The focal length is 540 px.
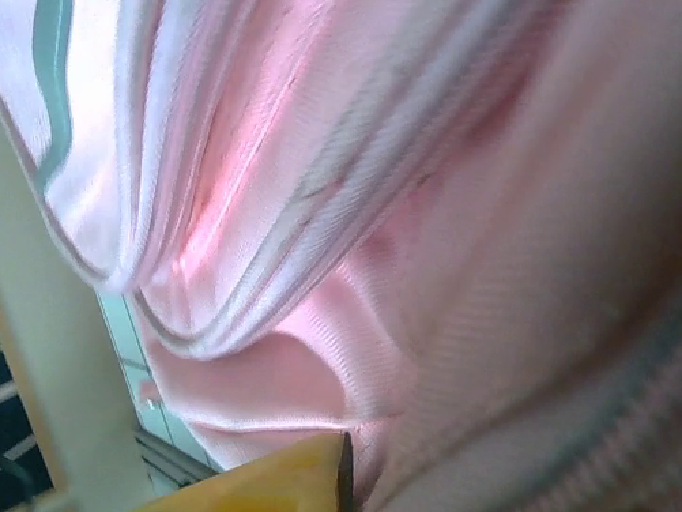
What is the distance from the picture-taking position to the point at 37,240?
0.687 meters

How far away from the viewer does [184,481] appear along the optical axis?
25.12 inches

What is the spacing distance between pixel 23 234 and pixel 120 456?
317 millimetres

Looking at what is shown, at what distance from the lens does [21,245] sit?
0.678 m

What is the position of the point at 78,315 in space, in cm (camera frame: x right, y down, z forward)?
(-34.0, 7.7, 70.7)

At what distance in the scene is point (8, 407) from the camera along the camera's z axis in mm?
666

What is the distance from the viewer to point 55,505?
0.691 meters

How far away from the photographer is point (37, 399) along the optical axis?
2.239 ft

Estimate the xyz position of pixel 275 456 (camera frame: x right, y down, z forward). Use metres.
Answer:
(-0.010, 0.030, 0.079)

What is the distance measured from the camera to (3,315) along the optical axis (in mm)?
667

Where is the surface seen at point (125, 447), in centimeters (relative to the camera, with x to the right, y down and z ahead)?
(-29.2, 26.0, 73.8)

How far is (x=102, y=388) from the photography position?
0.722 meters

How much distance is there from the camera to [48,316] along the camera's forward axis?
0.691 m
